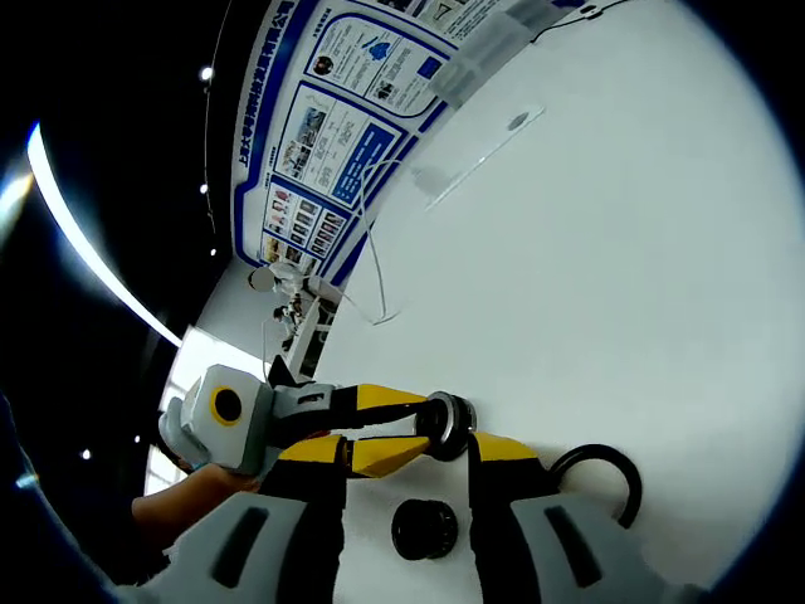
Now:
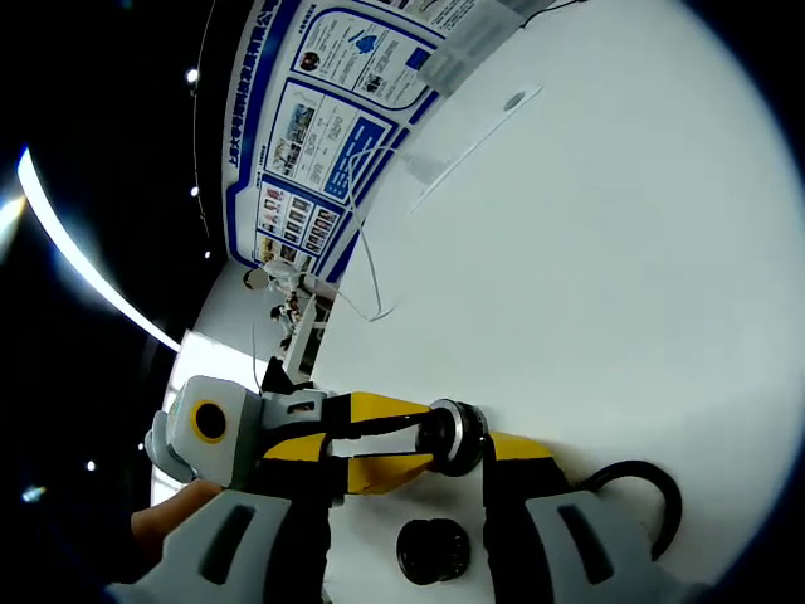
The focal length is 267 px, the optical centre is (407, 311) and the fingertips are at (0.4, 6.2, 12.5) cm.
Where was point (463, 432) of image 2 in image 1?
[454, 420]
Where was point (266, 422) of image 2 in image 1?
[277, 411]
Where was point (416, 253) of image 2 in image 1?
[423, 261]
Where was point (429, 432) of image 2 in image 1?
[425, 419]
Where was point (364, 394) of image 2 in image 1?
[369, 386]
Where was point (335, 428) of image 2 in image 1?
[342, 418]
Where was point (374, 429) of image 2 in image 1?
[376, 419]
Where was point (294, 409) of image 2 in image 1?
[305, 400]
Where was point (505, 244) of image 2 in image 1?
[502, 256]
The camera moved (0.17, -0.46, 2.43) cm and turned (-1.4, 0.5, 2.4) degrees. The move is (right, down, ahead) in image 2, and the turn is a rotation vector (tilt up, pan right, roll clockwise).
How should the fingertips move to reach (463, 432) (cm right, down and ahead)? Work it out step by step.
Match in image 1: (454, 420)
Lens distortion: too large to triangulate
Depth by eye ≈ 11.8 cm
Right of the camera ≈ 2.7 cm
Down from the camera ≈ 5.9 cm
From the fingertips = (right, down, depth) - fingertips = (2.7, 5.9, 11.8) - (0.4, 6.2, 12.5) = (2.3, -0.3, -0.7) cm
Is that point where the fingertips would close? maybe
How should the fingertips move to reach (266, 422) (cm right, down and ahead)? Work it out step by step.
Match in image 1: (277, 411)
Lens distortion: too large to triangulate
Depth by eye ≈ 15.5 cm
Right of the camera ≈ -9.8 cm
Down from the camera ≈ 7.7 cm
From the fingertips = (right, down, depth) - fingertips = (-9.8, 7.7, 15.5) - (0.4, 6.2, 12.5) = (-10.2, 1.5, 3.0) cm
Is that point where the fingertips would close? no
